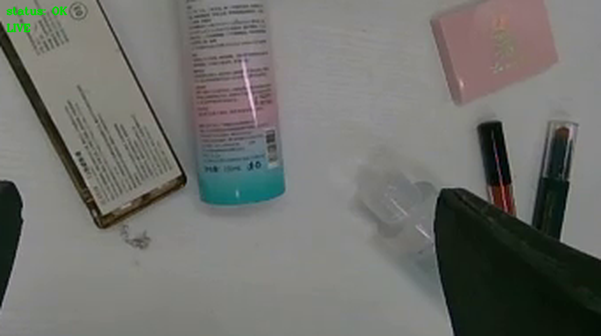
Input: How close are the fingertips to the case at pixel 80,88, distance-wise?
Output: About 20.5 centimeters
